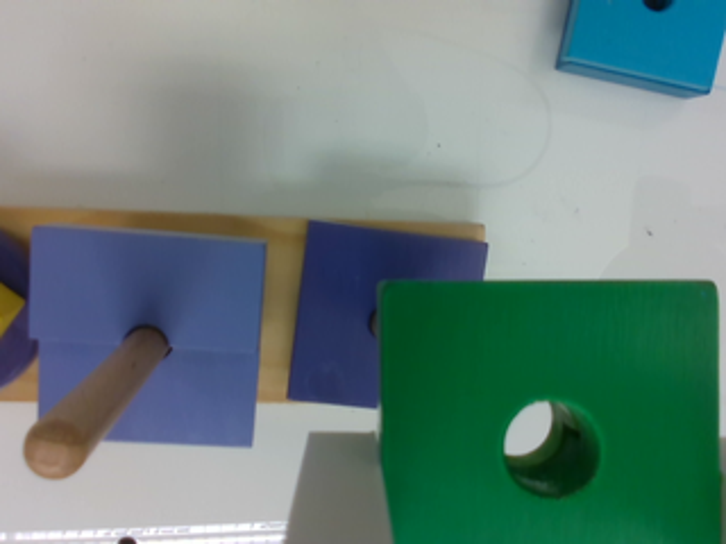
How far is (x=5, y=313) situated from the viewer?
0.27 m

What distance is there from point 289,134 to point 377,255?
0.241ft

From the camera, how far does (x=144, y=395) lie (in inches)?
9.69

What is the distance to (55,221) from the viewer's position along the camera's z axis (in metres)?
0.30

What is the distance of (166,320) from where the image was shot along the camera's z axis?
0.784 feet

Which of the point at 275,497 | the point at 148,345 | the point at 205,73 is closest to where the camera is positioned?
the point at 148,345

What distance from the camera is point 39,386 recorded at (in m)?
0.24

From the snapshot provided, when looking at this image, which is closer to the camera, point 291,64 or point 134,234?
point 134,234

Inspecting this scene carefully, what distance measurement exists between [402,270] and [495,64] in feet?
0.36

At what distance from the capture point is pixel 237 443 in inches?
10.20

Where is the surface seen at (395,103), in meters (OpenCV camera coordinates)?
(0.015, -0.078, 0.325)

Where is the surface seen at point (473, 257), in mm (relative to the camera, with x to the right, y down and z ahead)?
(47, -6, 300)

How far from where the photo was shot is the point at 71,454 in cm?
14.7

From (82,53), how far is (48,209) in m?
0.07

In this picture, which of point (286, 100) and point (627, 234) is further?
point (627, 234)

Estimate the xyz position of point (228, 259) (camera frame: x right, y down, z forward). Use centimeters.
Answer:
(-4.7, -0.4, 24.0)

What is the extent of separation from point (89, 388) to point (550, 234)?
0.767 ft

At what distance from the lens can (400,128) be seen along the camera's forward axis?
0.33m

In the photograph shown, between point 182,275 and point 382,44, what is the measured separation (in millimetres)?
152

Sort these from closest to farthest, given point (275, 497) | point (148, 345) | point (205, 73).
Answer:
1. point (148, 345)
2. point (205, 73)
3. point (275, 497)

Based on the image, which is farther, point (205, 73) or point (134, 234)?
point (205, 73)

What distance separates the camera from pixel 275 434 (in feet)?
1.10

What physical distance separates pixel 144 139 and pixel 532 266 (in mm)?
192
